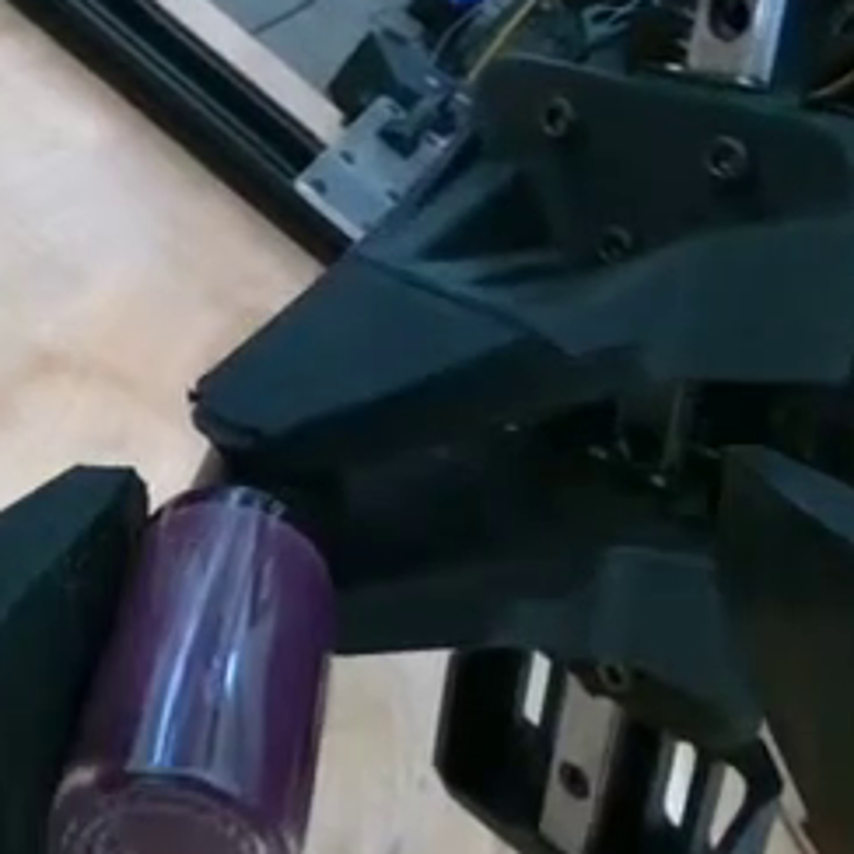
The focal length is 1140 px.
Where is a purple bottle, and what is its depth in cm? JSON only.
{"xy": [180, 806], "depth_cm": 7.4}
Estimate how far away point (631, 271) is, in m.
0.127
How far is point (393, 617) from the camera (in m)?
0.123
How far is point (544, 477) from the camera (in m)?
0.146
